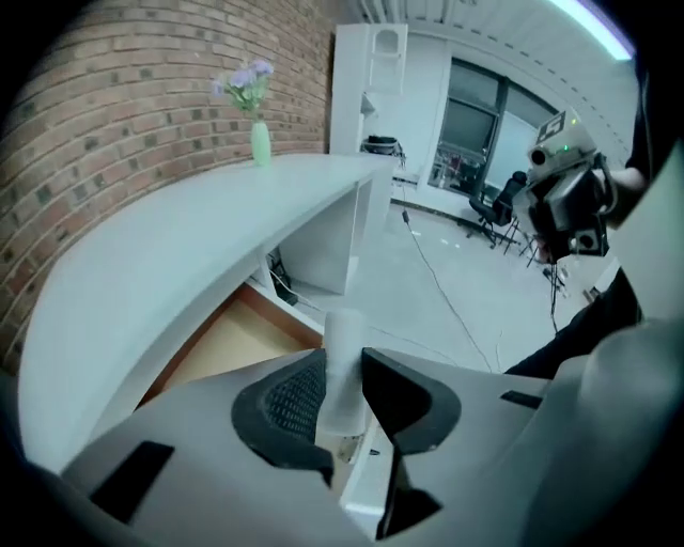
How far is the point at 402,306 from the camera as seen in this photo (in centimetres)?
110.1

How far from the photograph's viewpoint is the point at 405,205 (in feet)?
8.584

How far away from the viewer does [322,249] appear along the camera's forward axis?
3.025 ft

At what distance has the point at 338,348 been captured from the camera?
0.363ft

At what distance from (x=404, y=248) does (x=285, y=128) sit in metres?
1.479

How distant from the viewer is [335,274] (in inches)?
40.24

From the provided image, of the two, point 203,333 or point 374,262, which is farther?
point 374,262

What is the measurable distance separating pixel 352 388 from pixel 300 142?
4.744 ft

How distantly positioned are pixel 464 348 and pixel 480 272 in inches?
40.77

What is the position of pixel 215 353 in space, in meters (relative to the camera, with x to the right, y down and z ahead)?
(-0.246, 0.158, 0.243)

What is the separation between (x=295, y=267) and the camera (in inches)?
43.73

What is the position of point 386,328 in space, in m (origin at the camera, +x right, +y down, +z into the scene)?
(0.276, 0.365, 0.974)

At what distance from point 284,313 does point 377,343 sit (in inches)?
31.00

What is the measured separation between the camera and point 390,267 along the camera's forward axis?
1.388 meters

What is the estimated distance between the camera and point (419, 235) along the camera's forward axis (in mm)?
1864

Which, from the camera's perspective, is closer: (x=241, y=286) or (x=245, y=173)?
(x=241, y=286)
